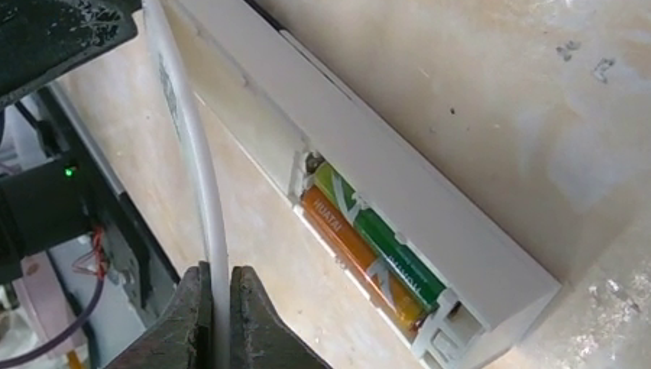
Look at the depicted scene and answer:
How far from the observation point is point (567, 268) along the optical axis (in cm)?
13.3

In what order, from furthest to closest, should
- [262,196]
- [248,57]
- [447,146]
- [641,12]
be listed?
[262,196], [248,57], [447,146], [641,12]

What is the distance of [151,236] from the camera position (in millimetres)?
403

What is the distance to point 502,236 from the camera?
0.138 m

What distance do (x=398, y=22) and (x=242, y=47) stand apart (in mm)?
47

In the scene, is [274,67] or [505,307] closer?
[505,307]

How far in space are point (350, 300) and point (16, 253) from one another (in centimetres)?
30.4

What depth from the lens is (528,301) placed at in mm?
129

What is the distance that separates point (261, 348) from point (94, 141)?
0.380 meters

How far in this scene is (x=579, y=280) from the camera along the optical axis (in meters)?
0.132

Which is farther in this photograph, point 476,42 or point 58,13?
point 58,13

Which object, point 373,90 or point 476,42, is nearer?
point 476,42

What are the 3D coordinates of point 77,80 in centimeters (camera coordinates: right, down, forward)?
(-16.9, -7.1, 40.9)

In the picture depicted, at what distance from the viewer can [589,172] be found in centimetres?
12.1

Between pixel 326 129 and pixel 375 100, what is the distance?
18mm

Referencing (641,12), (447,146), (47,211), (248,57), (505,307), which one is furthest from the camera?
(47,211)

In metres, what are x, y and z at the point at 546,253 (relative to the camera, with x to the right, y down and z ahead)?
(0.045, 0.014, 0.136)

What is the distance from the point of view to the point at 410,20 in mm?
142

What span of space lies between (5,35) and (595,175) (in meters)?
0.167

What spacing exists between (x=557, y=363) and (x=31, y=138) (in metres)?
0.521

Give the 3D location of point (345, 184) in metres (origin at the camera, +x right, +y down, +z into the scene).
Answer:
(0.004, 0.000, 0.146)

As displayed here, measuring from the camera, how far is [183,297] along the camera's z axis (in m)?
0.116

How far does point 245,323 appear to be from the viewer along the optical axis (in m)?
0.103
